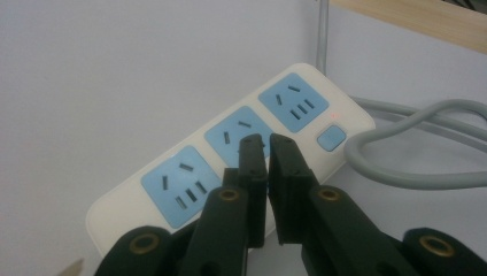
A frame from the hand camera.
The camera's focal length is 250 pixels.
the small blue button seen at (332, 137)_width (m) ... 0.01
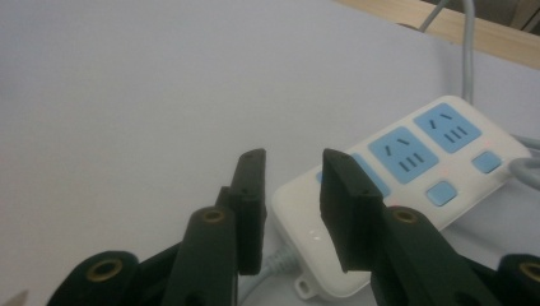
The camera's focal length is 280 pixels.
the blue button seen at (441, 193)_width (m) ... 0.01
